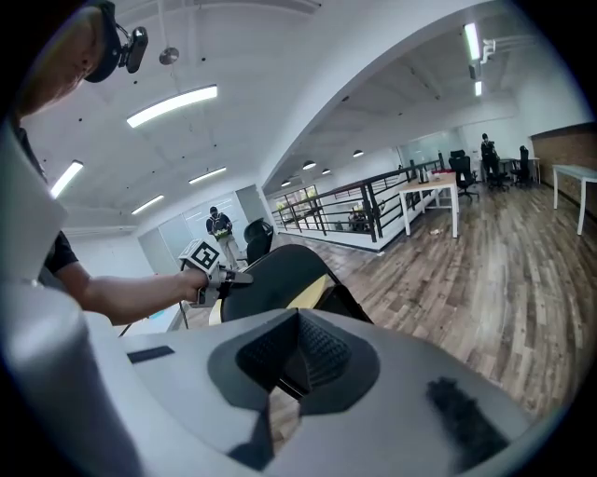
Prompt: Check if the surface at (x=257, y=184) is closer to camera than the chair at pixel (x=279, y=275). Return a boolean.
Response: False

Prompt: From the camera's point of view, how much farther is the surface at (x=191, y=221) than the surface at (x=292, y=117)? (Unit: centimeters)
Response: 219

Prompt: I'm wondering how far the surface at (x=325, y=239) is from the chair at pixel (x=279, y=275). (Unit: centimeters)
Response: 249

